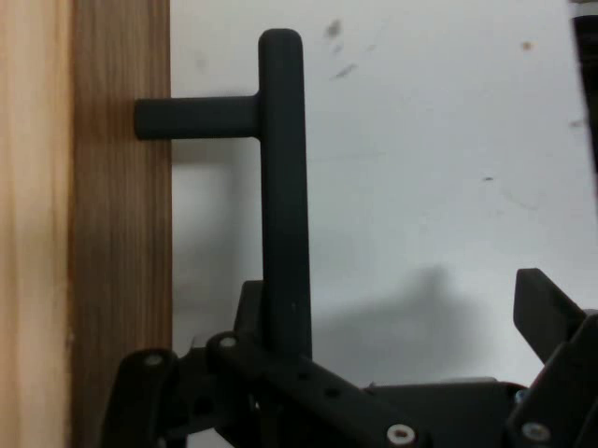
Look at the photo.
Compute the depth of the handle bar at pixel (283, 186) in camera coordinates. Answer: It's 16.6 cm away.
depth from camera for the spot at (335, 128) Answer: 24.3 cm.
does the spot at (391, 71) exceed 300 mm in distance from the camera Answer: no
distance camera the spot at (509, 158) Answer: 24.1 cm from the camera.
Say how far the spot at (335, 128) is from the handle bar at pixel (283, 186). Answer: Around 8.4 cm.
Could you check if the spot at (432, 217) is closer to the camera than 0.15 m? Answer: no
